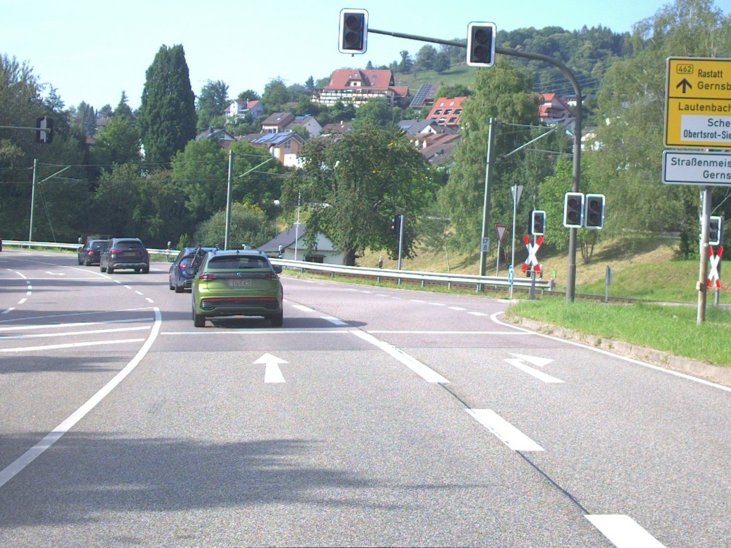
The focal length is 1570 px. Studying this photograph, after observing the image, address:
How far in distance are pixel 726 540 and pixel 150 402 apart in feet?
26.4

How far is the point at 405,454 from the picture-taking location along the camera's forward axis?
11.6 meters

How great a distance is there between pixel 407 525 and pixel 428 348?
579 inches

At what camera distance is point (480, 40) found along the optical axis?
35240 mm

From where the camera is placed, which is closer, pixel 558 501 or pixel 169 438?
pixel 558 501

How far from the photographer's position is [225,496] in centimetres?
951

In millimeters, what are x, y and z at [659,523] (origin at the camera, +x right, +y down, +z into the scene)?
(1644, 1382, 8764)

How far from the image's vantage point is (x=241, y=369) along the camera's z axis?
19159 millimetres

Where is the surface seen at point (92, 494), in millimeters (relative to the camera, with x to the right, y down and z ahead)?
(-1666, 1338, 9546)

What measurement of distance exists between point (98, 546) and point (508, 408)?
7609mm

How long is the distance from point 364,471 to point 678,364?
35.5 ft

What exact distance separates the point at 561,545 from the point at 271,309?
69.1 ft

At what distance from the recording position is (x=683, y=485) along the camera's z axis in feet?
33.5

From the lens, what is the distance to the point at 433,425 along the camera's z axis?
1342cm

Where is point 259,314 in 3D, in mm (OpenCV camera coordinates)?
(-1968, 750, 28953)

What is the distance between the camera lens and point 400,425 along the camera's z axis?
13488mm

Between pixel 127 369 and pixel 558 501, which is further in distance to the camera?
pixel 127 369

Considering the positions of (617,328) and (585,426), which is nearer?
(585,426)

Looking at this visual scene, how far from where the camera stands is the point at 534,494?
31.8ft

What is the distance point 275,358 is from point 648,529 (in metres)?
12.8

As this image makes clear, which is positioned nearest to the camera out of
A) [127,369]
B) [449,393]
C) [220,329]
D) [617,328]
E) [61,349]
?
[449,393]

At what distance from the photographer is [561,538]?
824 cm

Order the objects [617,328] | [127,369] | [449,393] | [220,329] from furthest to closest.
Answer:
[220,329], [617,328], [127,369], [449,393]
